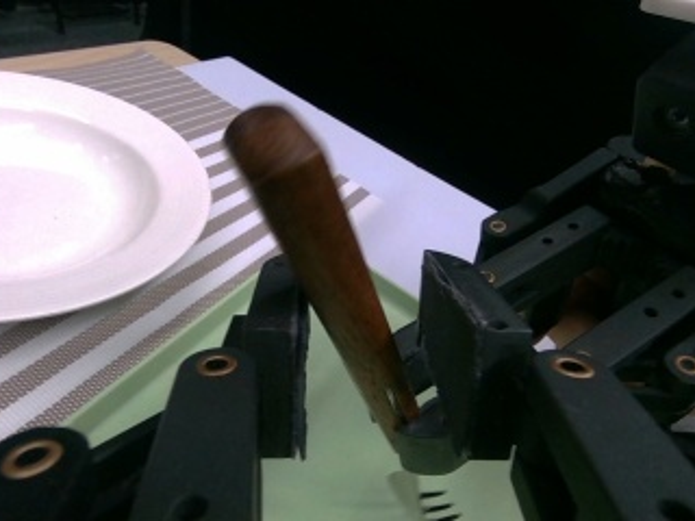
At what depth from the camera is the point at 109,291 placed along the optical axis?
8.02 inches

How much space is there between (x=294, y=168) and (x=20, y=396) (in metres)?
0.194

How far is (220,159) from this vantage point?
1.228ft

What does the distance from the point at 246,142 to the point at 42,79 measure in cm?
32.3

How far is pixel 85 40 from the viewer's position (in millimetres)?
1796

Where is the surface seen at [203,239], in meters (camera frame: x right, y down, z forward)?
(-0.093, -0.013, 0.299)

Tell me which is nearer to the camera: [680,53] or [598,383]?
[598,383]

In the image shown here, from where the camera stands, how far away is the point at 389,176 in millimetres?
449

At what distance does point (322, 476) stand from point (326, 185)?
0.180 m

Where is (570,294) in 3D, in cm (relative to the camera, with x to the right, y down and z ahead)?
(7.8, 1.2, 16.9)

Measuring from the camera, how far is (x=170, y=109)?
1.319 feet

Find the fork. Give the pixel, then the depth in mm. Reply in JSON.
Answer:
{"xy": [320, 255], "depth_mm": 74}

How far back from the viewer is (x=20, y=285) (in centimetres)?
19.9

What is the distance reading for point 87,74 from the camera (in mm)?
399

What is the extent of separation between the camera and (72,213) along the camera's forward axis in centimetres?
26.6

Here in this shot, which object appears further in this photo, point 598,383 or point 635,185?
point 635,185

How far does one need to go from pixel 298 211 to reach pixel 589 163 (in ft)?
0.440
